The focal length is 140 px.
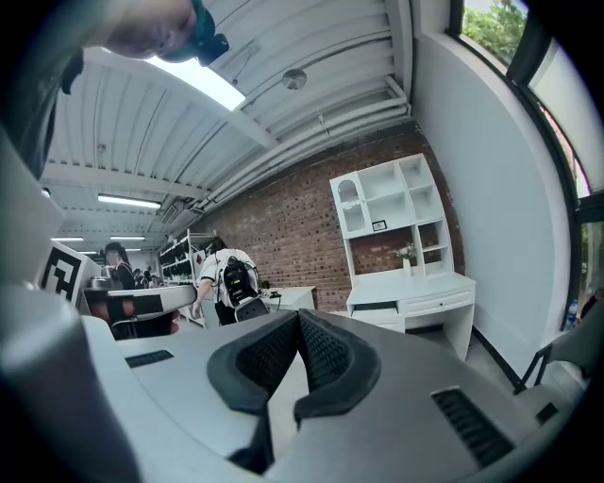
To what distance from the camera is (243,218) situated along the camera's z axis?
2506 millimetres

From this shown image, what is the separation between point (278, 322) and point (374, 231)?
1.40 metres

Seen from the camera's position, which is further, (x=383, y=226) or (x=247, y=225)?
(x=247, y=225)

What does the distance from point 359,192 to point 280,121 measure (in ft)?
4.81

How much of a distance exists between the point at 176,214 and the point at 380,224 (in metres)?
4.21

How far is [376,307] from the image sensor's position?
106.9 cm

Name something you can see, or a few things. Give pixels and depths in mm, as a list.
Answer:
- desk (411, 282): 1058 mm
- open drawer (380, 312): 969 mm

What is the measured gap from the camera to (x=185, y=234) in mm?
3630

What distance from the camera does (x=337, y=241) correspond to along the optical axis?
5.676ft

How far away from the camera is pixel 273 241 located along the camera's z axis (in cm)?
217.5

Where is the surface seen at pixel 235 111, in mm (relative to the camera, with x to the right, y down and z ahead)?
(-713, -1394, 1179)

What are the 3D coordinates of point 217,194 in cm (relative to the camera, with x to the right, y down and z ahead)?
(-157.8, -82.5, 243.5)

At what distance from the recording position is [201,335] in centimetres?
5.6

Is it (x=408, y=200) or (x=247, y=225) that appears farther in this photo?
(x=247, y=225)

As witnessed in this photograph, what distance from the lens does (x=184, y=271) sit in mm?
2394

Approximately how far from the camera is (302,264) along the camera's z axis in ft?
6.36

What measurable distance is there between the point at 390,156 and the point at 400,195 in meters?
0.61

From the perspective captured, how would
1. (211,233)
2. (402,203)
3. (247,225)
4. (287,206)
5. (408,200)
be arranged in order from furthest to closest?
1. (211,233)
2. (247,225)
3. (287,206)
4. (402,203)
5. (408,200)
